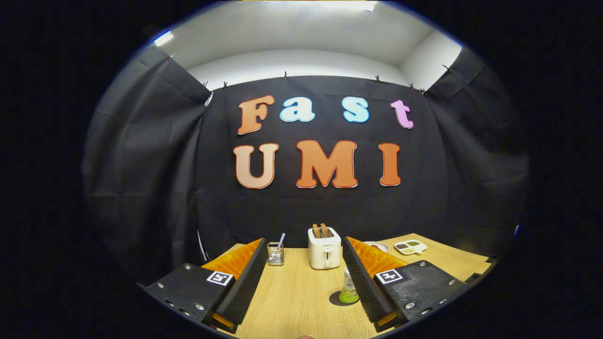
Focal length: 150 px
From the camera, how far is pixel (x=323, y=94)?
The depth is 953mm.
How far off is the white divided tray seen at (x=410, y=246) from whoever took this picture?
Looks like 572mm.
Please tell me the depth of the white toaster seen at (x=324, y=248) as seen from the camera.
I'd estimate 511mm.
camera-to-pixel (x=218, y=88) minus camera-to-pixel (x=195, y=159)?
234mm more distance.
